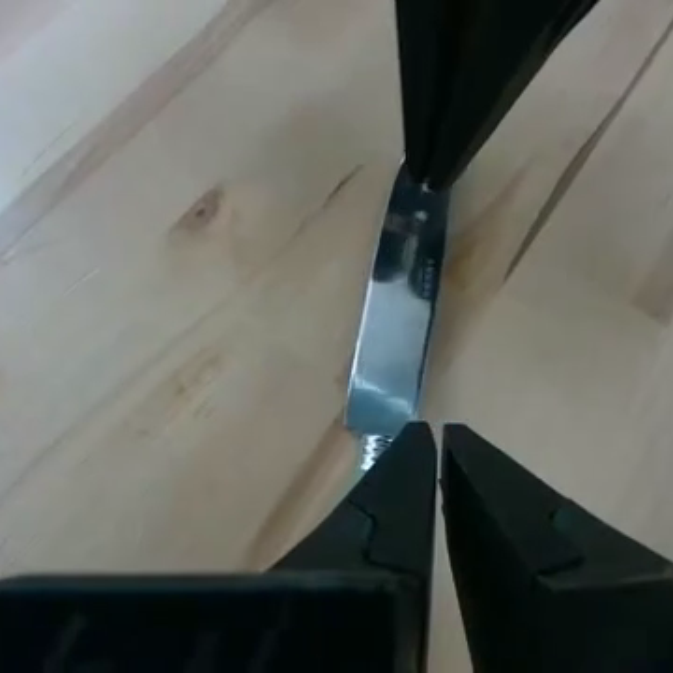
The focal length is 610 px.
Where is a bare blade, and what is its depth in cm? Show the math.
Location: (408, 258)
Opposite edges: (364, 315), (430, 326)
Apparent size = √((430 − 364)² + (326 − 315)²) = 67 px
Actual size ≈ 1.8 cm
Distance = focal length × actual size ÷ apparent size = 610 × 1.8 ÷ 67 = 16.4 cm
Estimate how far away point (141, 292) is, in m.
0.165
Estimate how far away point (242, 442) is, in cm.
15.1
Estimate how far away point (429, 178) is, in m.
0.152
